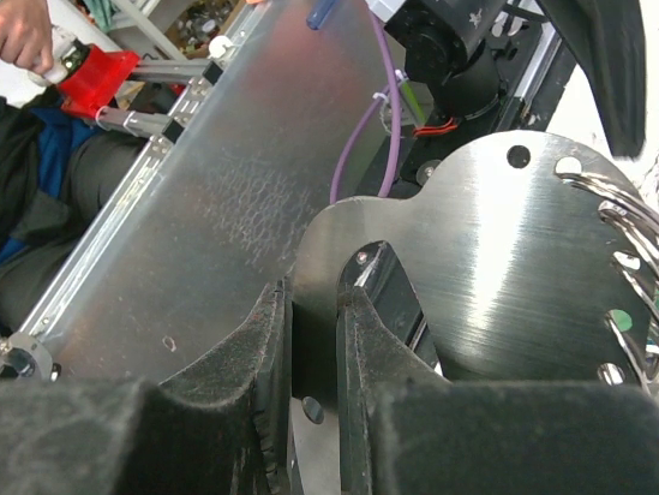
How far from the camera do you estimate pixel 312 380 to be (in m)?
0.13

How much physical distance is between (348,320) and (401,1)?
1.001 feet

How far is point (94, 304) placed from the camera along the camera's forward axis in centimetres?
63.9

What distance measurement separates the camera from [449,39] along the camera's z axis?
1.148ft

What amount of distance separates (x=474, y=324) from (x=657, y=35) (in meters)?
0.41

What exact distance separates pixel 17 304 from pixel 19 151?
0.29 meters

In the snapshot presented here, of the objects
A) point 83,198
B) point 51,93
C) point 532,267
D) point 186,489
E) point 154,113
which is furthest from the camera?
point 51,93

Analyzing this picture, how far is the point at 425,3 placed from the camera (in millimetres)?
325

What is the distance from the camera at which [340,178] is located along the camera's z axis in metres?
0.50

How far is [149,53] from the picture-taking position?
201.2cm

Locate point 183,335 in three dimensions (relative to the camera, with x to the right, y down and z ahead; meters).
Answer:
(-0.159, 0.096, 0.519)

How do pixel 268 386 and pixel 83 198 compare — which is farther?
pixel 83 198

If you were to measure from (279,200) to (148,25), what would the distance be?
1.67 m

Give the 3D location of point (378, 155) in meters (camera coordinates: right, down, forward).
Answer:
(0.051, -0.095, 0.485)

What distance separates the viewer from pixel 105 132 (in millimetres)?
938

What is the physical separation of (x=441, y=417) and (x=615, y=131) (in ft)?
0.39

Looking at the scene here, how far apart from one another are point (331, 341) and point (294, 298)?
0.055 ft

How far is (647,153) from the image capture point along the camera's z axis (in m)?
0.34

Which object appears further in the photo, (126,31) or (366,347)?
(126,31)

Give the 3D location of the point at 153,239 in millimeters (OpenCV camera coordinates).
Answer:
(-237, -11, 639)

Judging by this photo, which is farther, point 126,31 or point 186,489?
point 126,31

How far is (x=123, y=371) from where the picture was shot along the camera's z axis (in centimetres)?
54.4

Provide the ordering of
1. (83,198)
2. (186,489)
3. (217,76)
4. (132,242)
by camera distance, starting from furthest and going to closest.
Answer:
(83,198) > (217,76) > (132,242) > (186,489)
